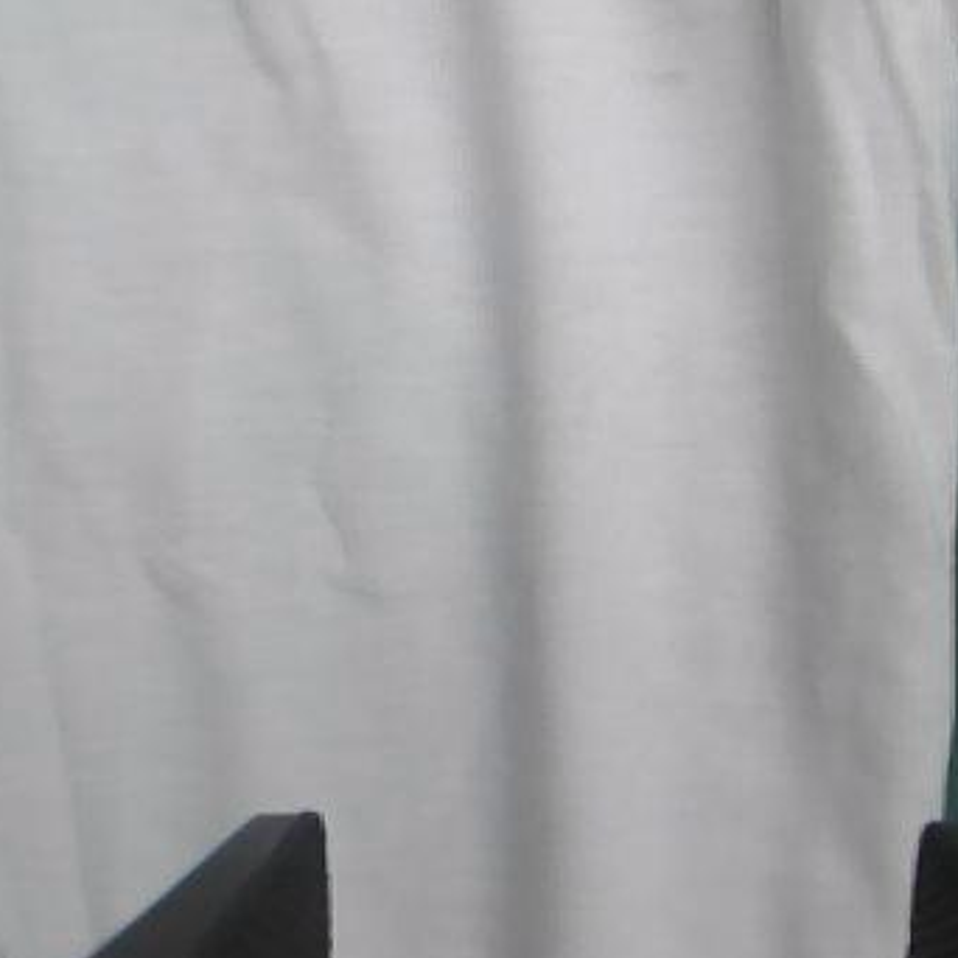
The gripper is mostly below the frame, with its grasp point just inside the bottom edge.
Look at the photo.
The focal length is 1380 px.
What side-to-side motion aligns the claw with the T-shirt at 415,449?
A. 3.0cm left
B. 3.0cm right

A

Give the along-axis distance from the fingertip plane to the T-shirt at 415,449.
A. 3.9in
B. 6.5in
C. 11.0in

A

